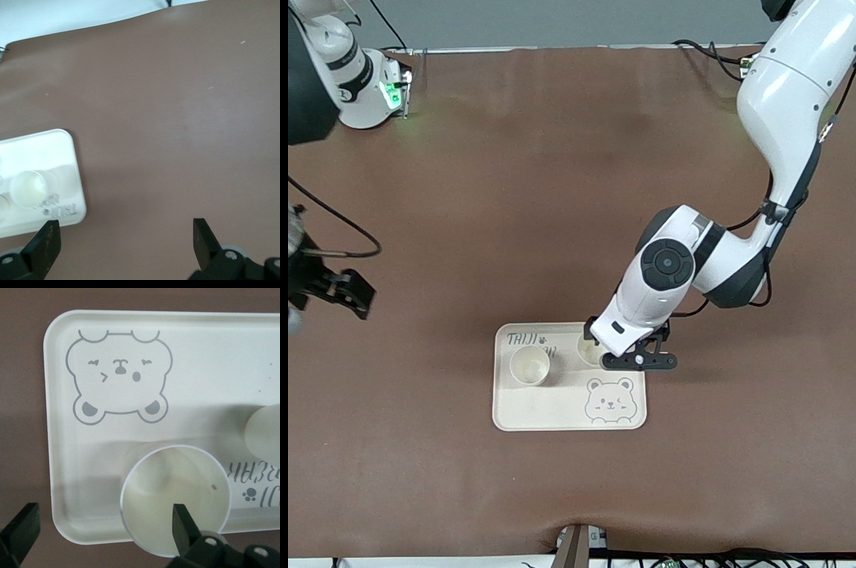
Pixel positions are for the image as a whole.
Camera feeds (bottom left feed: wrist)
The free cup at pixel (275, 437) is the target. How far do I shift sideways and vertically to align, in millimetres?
right: 141 mm, then up: 54 mm

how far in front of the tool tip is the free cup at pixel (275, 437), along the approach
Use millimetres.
approximately 29 mm

